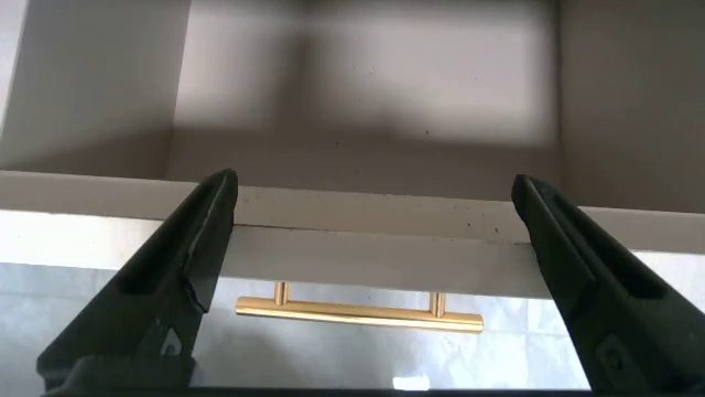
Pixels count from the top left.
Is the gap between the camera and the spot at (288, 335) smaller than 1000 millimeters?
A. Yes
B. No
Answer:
A
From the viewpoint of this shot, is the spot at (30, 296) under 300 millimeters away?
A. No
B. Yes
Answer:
A
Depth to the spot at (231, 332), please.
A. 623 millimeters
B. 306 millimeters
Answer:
A
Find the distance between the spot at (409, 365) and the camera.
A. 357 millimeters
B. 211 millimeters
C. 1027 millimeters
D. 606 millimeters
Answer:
D
